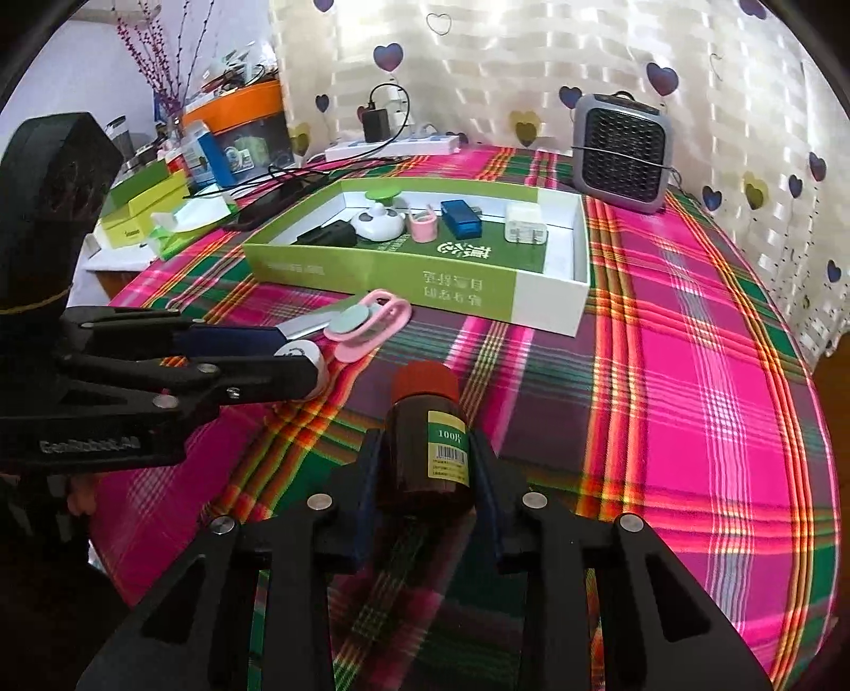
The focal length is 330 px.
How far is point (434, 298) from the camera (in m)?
0.184
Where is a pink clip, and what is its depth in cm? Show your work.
Pixel: (355, 344)
Endpoints: (335, 348), (401, 298)
Apparent size = sqrt((401 - 335)^2 + (348 - 298)^2) = 83 px
Real size: about 4.5 cm
Distance from the camera = focal length * real size / apparent size = 330 * 4.5 / 83 = 17.9 cm
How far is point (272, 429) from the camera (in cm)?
14.3
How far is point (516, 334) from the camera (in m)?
0.173
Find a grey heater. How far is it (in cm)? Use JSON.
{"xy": [621, 137], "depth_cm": 24.1}
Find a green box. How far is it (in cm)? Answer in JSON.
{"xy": [526, 293], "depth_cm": 15.7}
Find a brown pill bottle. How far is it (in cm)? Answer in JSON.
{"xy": [423, 481], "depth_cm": 8.9}
